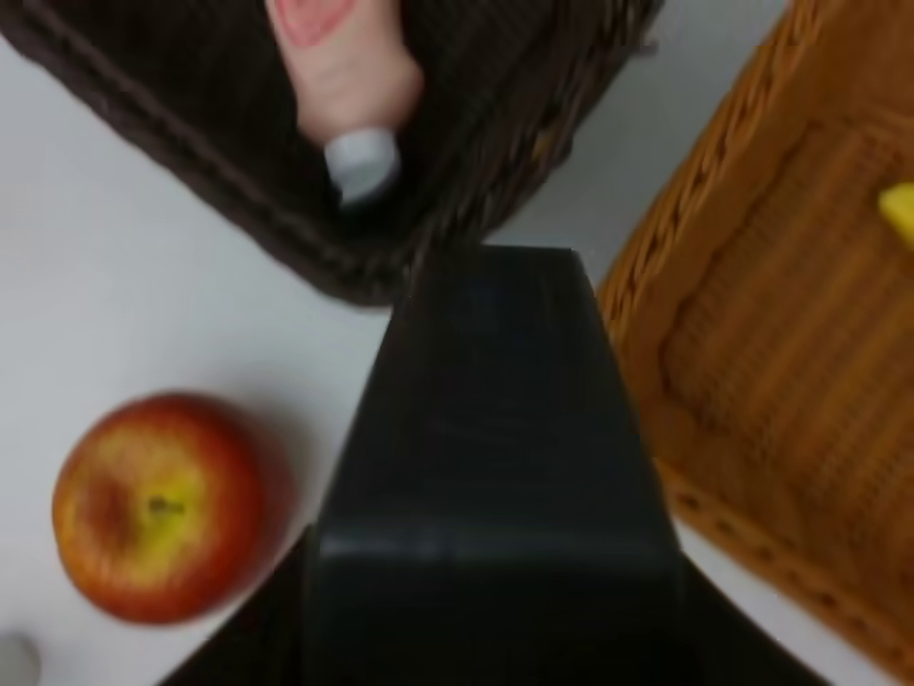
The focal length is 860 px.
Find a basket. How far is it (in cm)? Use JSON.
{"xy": [757, 299], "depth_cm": 34.5}
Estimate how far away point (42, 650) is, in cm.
35.6
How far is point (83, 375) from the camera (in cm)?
36.5
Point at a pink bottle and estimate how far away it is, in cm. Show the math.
Position in the image: (357, 79)
Opposite edges: (299, 104), (420, 71)
Size in the image = √((420 - 299)² + (104 - 71)²) = 125 px
Actual size ≈ 4.7 cm
Distance from the camera = focal length × actual size / size in the image = 860 × 4.7 / 125 = 32.3 cm
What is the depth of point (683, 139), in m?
0.35
